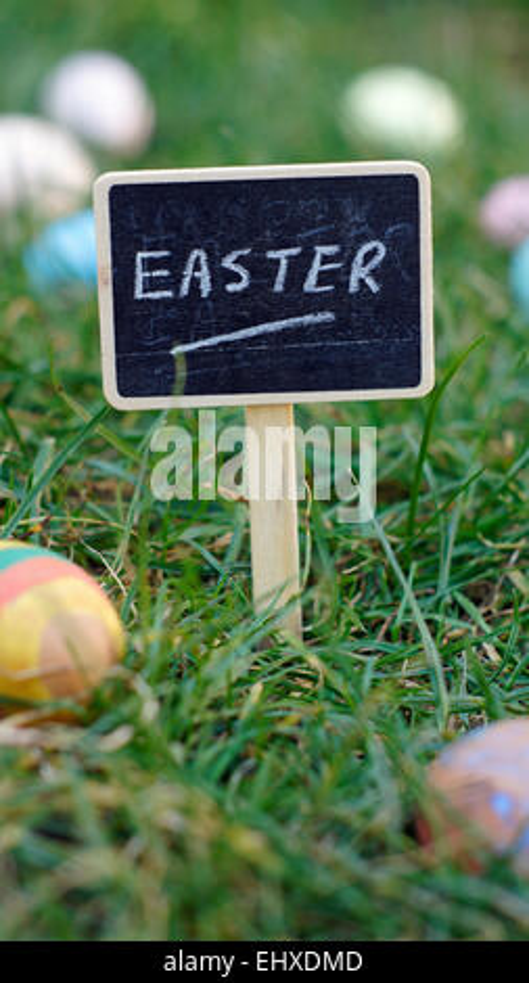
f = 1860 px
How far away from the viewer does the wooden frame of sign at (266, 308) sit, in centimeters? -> The depth is 51.3 centimeters.
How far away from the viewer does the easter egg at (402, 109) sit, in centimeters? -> The depth is 91.6 centimeters.
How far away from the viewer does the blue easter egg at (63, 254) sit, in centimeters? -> The depth is 74.3 centimeters.
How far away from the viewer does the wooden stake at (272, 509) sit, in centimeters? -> The depth is 52.4 centimeters.
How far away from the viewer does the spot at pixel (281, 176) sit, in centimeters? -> The depth is 50.7 centimeters.
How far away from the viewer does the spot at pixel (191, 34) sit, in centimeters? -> The depth is 104.7 centimeters.
